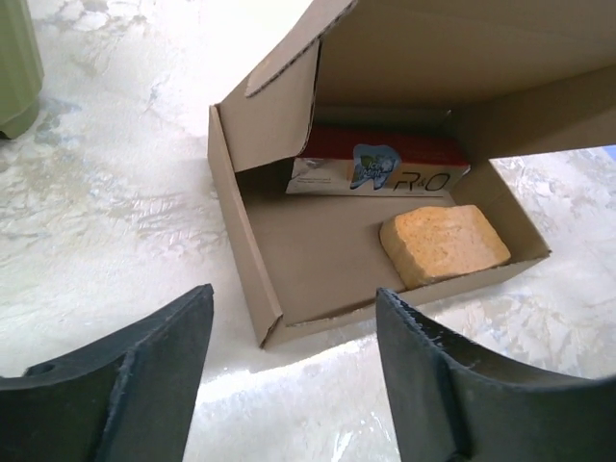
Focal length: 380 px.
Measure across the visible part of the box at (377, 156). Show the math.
Real size ≈ 6.3 cm
Edges: (376, 195), (379, 130)
Size in pixels = √((379 − 376)² + (195 − 130)²) = 65 px
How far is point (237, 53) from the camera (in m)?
0.443
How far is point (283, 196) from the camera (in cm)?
34.5
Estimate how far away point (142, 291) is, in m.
0.263
